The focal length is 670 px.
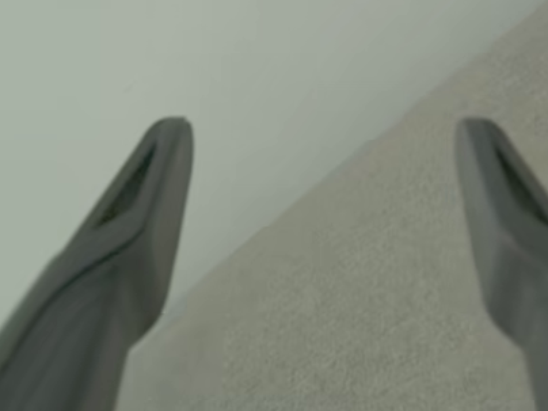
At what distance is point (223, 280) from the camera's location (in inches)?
22.57

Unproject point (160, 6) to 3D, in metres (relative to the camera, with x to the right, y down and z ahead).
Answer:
(-0.111, -0.195, 0.637)

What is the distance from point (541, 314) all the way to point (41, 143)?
768 mm

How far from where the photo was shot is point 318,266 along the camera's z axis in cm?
43.7

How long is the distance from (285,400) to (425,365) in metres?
0.104

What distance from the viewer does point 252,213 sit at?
794 millimetres

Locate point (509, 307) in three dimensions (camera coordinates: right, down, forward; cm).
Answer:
(3.0, 1.3, 8.5)

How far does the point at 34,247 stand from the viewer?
0.897 m

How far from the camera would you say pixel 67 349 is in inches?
3.01

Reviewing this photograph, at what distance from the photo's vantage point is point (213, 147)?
2.414 feet

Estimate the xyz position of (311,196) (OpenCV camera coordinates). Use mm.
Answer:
(30, -9, 532)

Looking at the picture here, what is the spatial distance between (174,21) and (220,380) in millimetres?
355

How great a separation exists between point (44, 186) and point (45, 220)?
2.24 inches

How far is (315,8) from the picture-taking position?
610 millimetres

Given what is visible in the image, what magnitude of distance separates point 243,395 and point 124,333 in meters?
0.349

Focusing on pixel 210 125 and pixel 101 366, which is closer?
pixel 101 366

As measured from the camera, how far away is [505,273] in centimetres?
8.4

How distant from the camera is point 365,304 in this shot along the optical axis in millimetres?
365

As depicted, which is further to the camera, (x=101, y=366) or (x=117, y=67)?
(x=117, y=67)

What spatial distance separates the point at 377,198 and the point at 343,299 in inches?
2.93
